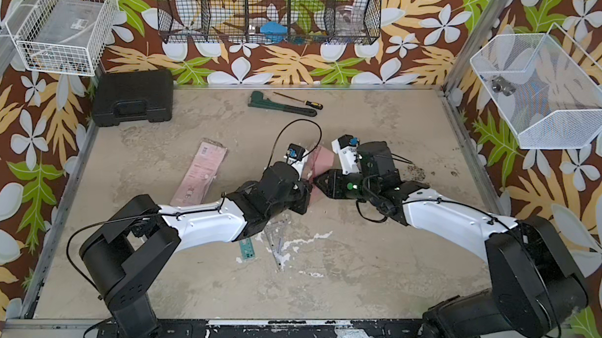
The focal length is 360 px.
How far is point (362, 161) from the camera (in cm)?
73.2
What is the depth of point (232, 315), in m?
0.80
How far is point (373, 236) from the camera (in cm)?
90.9
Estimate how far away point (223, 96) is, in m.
1.22
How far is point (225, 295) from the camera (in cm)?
82.2
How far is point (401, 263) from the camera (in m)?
0.86
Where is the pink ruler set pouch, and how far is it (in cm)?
(196, 184), 98.5 cm
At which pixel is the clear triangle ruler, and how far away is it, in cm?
(275, 233), 91.0 cm
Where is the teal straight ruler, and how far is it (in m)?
(247, 247), 0.889 m
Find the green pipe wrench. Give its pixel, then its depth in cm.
(258, 99), 117.9 cm
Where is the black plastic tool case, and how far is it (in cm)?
(141, 95), 118.8 cm
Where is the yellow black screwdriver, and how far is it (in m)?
(318, 106), 1.161 m
